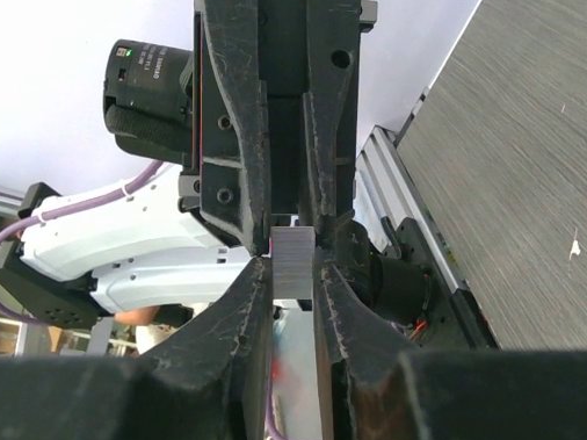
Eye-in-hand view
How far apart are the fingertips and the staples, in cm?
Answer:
It measures 1.1 cm.
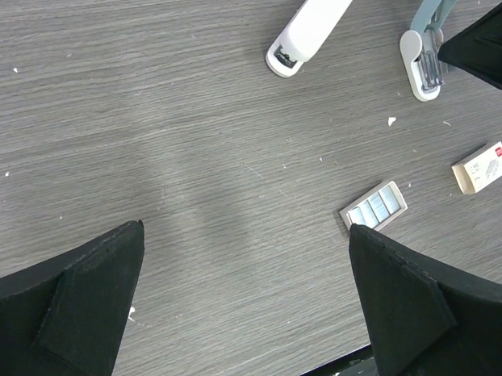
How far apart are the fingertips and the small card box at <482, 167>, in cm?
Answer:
It measures 29.3 cm.
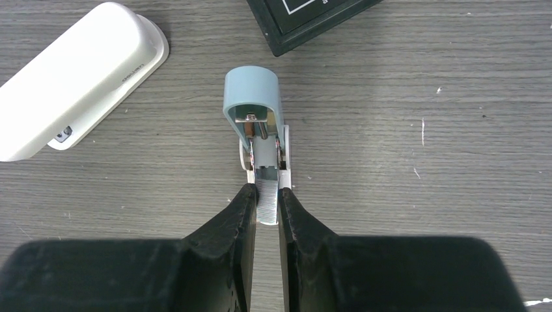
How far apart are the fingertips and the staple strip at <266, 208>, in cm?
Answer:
It measures 1.7 cm.
